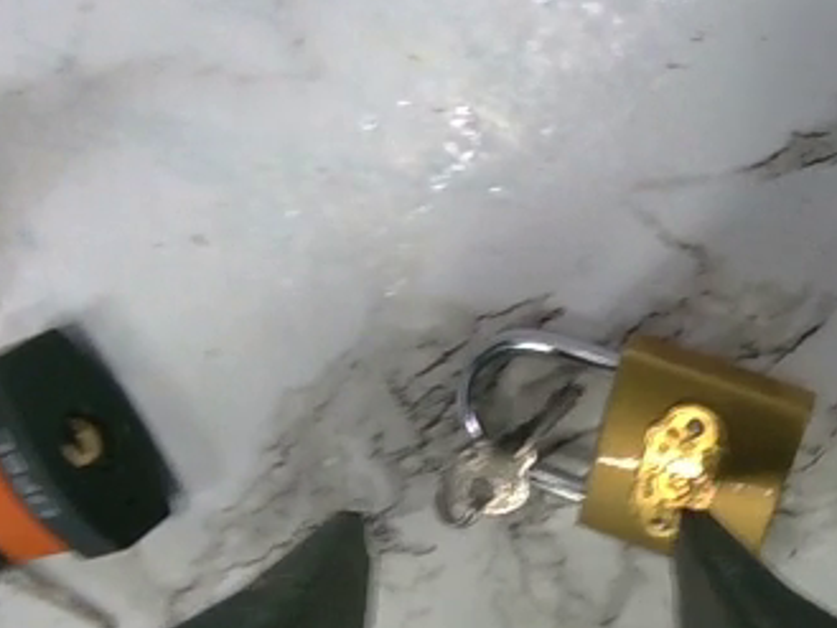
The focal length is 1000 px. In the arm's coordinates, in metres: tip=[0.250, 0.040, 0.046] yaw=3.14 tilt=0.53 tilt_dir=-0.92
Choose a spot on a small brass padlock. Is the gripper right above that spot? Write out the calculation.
Small brass padlock: pixel (700, 433)
Going straight down, the gripper lands at: (576, 458)
Error right in the image ≈ 0.022 m
Error up in the image ≈ 0.009 m
Image right, in the arm's axes = (cos(yaw), sin(yaw)) = (cos(3.14), sin(3.14)) = (-1.000, 0.002)
Image up, in the arm's axes = (-sin(yaw), cos(yaw)) = (-0.002, -1.000)
Move = error right * image right + error up * image up = 0.022 * (-1.000, 0.002) + 0.009 * (-0.002, -1.000) = (-0.022, -0.009) m
Goal = tip + move = (0.250, 0.040) + (-0.022, -0.009) = (0.228, 0.031) m
Length of the move = sqrt((-0.022)^2 + (-0.009)^2) = 0.024 m
Lined up (within 0.02 m)? 0.024 >= 0.02, so no
